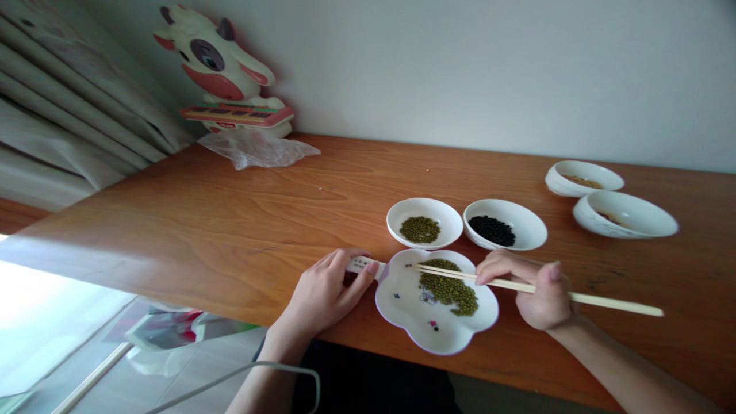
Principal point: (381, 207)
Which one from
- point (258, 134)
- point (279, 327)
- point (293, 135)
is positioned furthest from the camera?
point (293, 135)

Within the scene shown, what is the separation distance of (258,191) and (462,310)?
47.1 centimetres

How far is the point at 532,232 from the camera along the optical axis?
0.911 feet

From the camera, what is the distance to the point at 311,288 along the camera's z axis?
0.692 ft

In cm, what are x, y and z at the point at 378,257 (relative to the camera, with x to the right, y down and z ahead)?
(-0.5, 10.9, 29.4)

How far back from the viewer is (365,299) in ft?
0.808

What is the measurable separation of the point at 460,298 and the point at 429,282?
45mm

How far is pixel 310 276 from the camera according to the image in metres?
0.225

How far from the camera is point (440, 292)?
24.9 cm

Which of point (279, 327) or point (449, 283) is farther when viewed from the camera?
point (449, 283)

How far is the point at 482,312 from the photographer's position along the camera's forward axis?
0.226 metres

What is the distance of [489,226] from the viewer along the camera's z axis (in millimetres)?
313

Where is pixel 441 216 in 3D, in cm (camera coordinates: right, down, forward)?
(10.2, 2.1, 30.8)

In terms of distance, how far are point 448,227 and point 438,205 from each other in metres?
0.050

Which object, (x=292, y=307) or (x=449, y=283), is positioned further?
(x=449, y=283)

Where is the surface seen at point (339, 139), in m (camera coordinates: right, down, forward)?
(-0.134, -0.291, 0.571)

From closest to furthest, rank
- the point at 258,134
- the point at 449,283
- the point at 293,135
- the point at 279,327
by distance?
the point at 279,327, the point at 449,283, the point at 258,134, the point at 293,135

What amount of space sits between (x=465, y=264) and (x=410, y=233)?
10.2 centimetres

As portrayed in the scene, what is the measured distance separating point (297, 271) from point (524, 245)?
35.0cm

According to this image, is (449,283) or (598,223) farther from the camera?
(598,223)

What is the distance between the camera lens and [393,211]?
0.300 m

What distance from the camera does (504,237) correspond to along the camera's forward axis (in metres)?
0.302

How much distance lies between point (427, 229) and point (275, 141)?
0.467 meters
